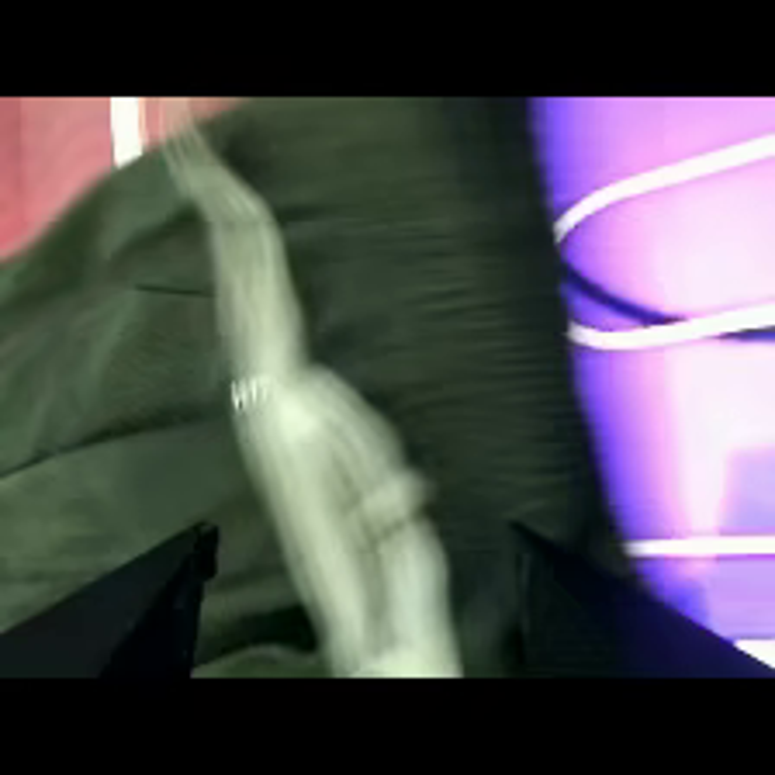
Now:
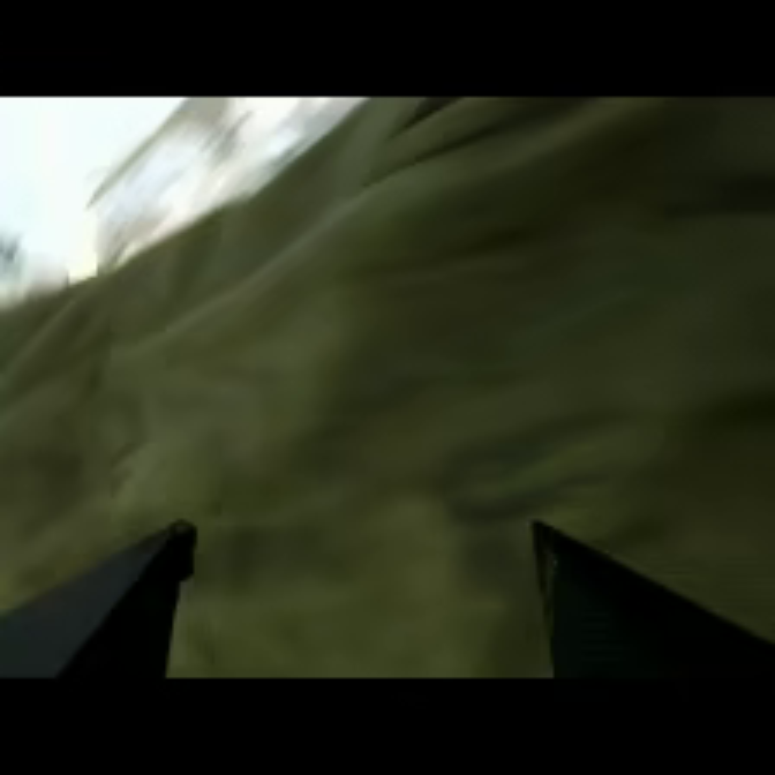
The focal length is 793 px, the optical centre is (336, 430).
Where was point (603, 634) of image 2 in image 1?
on the gripper
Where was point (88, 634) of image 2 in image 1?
on the gripper
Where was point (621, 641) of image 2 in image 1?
on the gripper
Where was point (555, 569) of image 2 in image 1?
on the gripper
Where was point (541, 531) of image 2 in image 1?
on the gripper
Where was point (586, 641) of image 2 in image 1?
on the gripper
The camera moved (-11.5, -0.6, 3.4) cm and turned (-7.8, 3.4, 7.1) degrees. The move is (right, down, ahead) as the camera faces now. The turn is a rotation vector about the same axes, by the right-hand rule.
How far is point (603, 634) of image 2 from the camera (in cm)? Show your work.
Match in image 1: it moves with the camera, so can't triangulate
Depth ≈ 13.1 cm
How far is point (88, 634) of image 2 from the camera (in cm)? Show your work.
Match in image 1: it moves with the camera, so can't triangulate
Depth ≈ 11.6 cm
